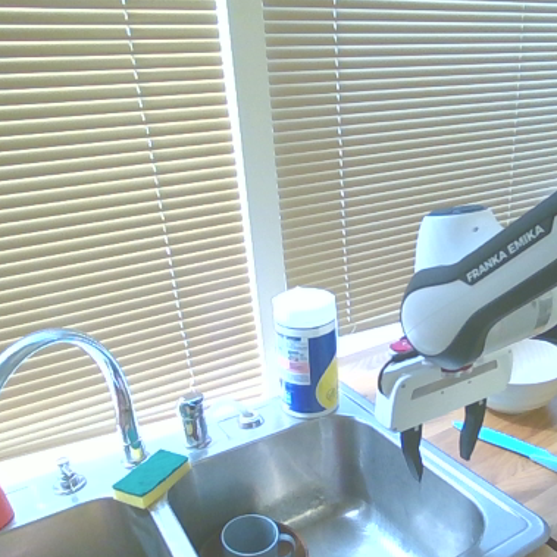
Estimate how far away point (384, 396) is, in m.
0.687
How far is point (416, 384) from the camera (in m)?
0.687
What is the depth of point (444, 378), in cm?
71.2
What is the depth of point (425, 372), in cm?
68.8
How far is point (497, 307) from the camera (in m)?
0.491
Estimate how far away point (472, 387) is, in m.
0.741
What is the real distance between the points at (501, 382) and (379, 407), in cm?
18.2
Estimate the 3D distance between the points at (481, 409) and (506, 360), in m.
0.074
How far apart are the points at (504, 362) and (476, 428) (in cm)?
9.9
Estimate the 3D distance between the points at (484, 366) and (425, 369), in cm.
10.1
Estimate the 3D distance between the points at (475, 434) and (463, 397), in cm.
7.9
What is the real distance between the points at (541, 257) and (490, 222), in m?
0.179
